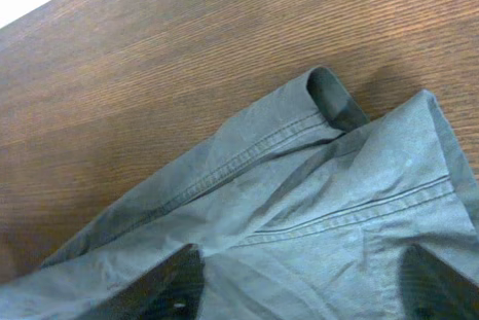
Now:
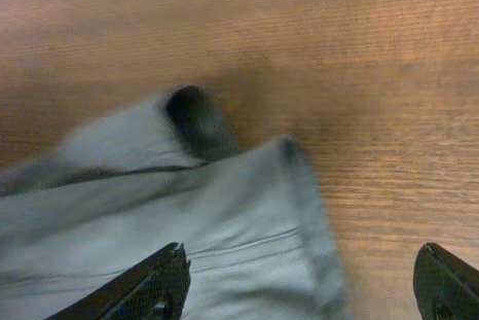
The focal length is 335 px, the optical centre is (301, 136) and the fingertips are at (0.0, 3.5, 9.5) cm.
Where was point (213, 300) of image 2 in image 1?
[378, 247]
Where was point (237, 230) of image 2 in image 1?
[391, 182]
